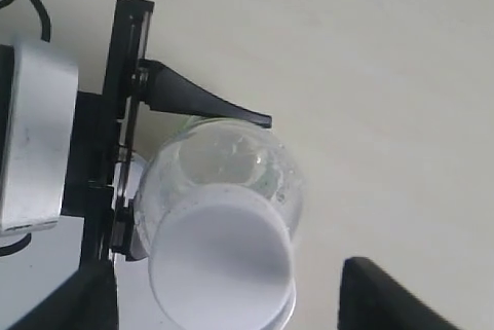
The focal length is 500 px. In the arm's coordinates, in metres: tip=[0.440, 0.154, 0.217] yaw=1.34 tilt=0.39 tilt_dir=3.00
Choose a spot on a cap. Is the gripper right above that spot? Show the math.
Cap: pixel (221, 272)
Where the gripper would land: (231, 285)
Offset right in the image ≈ -0.003 m
Offset up in the image ≈ 0.002 m
Image right, in the arm's axes = (cos(yaw), sin(yaw)) = (cos(1.34), sin(1.34)) = (0.229, 0.973)
Image up, in the arm's axes = (-sin(yaw), cos(yaw)) = (-0.973, 0.229)
Move = offset right × image right + offset up × image up = -0.003 × (0.229, 0.973) + 0.002 × (-0.973, 0.229) = (-0.003, -0.002) m
Goal = tip + move = (0.440, 0.154) + (-0.003, -0.002) = (0.437, 0.152) m
Distance to move = √((-0.003)² + (-0.002)²) = 0.004 m
Lined up (within 0.02 m)? 0.004 < 0.02, so yes
